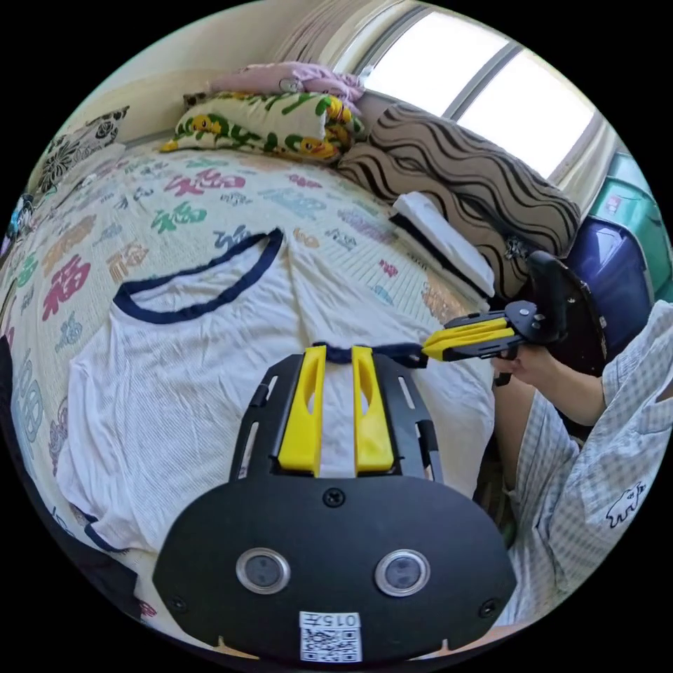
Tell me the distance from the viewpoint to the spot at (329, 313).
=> Somewhere near 28.5 centimetres.
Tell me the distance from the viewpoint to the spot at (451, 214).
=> Somewhere near 70.6 centimetres.
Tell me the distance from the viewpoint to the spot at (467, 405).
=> Somewhere near 31.2 centimetres.
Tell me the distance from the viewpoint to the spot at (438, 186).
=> Somewhere near 67.6 centimetres.
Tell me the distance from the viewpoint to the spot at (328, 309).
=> Somewhere near 28.8 centimetres.
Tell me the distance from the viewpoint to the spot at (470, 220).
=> Somewhere near 68.3 centimetres.
